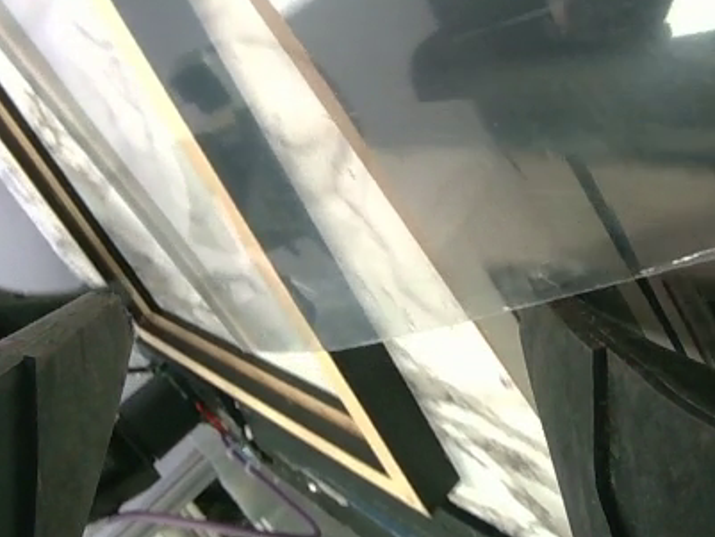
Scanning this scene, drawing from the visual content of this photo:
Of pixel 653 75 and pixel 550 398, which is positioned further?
pixel 550 398

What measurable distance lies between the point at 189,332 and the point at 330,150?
1.083 ft

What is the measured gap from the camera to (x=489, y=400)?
0.745 ft

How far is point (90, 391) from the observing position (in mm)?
127

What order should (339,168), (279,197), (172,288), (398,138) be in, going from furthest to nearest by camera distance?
(172,288) > (279,197) > (339,168) > (398,138)

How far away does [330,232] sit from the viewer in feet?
0.701

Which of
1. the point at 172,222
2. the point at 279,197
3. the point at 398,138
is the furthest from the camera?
the point at 172,222

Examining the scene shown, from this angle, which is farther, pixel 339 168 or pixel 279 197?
pixel 279 197

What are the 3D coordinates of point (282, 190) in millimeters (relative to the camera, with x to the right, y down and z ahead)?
(-23, -25, 216)

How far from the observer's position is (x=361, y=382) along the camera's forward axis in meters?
0.259

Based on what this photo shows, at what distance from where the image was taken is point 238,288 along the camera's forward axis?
1.152 feet

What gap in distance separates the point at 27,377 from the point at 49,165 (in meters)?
0.417

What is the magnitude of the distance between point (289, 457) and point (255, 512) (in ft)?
1.601

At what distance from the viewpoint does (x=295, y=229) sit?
224 millimetres

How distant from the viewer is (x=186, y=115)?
0.212 metres

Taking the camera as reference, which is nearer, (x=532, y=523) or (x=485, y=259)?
(x=485, y=259)

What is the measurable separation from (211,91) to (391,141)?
0.071 m

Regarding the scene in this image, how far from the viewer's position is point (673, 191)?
0.115 metres

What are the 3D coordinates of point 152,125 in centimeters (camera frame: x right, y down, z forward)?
(-8.6, -6.0, 29.0)

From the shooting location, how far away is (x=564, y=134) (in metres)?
0.123

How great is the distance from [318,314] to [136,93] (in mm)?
120

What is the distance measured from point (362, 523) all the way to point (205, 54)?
0.377m

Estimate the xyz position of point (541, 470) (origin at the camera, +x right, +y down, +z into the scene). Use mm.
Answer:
(60, 65, 234)
